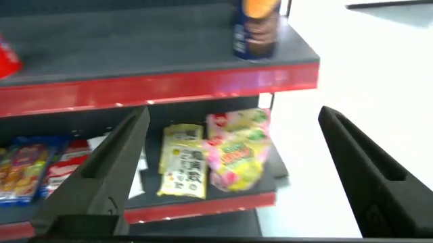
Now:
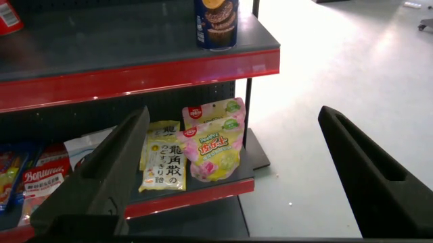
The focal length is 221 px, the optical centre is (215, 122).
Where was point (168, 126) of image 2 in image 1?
[190, 130]
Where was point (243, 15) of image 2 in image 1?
[281, 24]
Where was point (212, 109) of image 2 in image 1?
[238, 118]
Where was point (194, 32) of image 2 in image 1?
[230, 40]
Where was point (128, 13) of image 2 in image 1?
[161, 16]
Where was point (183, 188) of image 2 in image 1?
[203, 196]
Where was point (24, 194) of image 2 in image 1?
[47, 187]
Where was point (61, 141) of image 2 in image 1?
[85, 138]
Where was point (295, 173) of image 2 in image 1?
[316, 187]
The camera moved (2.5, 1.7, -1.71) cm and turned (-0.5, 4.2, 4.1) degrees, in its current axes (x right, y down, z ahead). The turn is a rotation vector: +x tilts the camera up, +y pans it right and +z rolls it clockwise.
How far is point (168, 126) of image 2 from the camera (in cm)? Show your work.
In image 1: (190, 130)
Lens distortion: small
Without the rotation = (190, 130) rotated by (0.5, -4.2, -4.1) degrees = (174, 131)
Disparity in x = 174 - 168 = 6 px, too small to triangulate
Depth ≈ 82.2 cm
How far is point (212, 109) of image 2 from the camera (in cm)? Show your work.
In image 1: (238, 118)
Lens distortion: small
Without the rotation = (238, 118) rotated by (0.5, -4.2, -4.1) degrees = (221, 115)
Disparity in x = 221 - 212 = 9 px, too small to triangulate
Depth ≈ 61.8 cm
